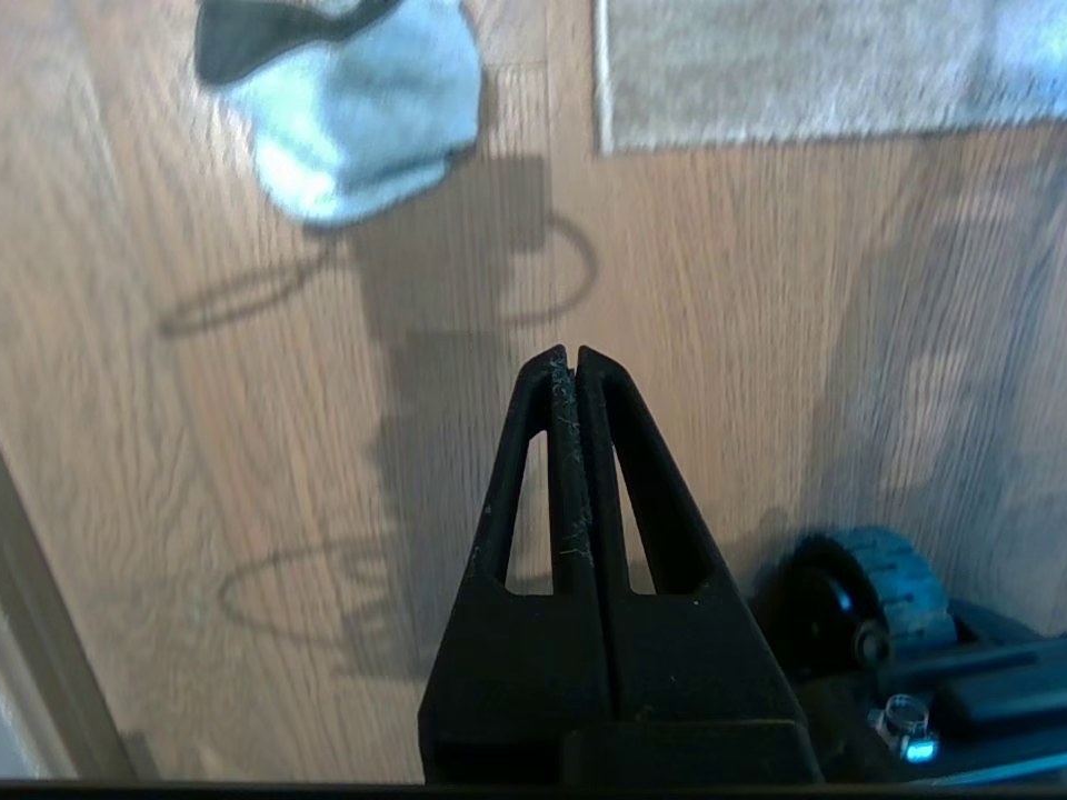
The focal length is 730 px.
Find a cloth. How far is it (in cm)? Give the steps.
Location: (352, 122)
Edge pixels: (236, 113), (478, 113)
Apparent size = 478 - 236 = 242 px
Physical size ~ 12.6 cm
Distance from the camera = focal length * physical size / apparent size = 730 * 12.6 / 242 = 38.0 cm
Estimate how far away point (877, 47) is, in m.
0.441
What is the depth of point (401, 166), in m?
0.401
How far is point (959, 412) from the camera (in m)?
0.586
